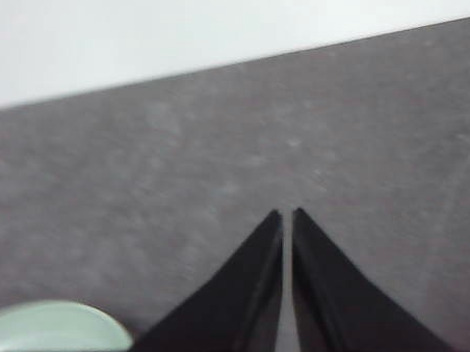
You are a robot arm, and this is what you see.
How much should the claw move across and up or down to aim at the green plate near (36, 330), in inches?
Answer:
6.7 to the left, then 7.3 down
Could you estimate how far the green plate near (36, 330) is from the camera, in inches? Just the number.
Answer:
12.8
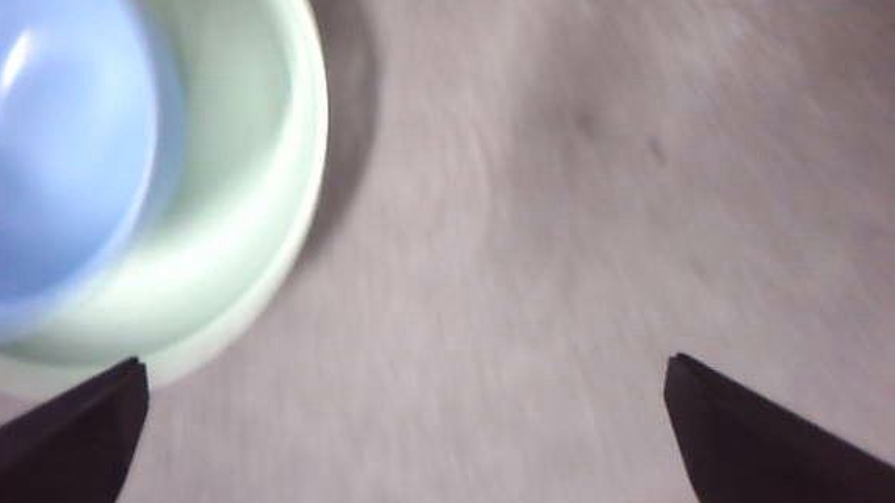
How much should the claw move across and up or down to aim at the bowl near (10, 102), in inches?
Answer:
6.0 to the left, then 0.5 up
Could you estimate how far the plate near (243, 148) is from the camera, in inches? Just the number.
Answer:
10.2
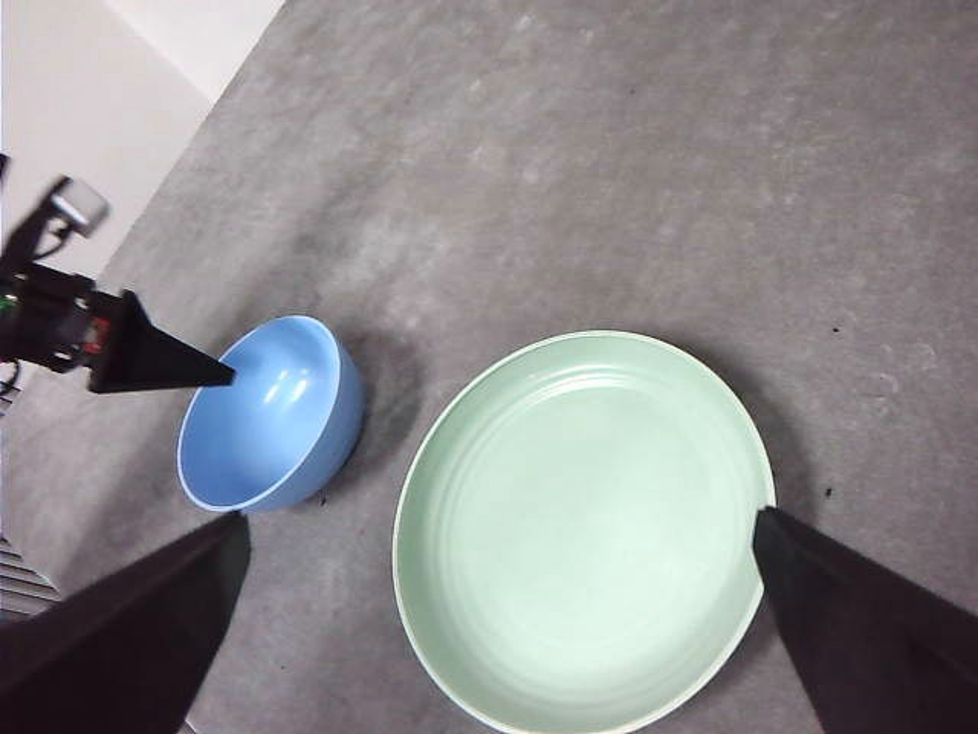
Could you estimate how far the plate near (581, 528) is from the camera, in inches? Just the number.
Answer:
13.8
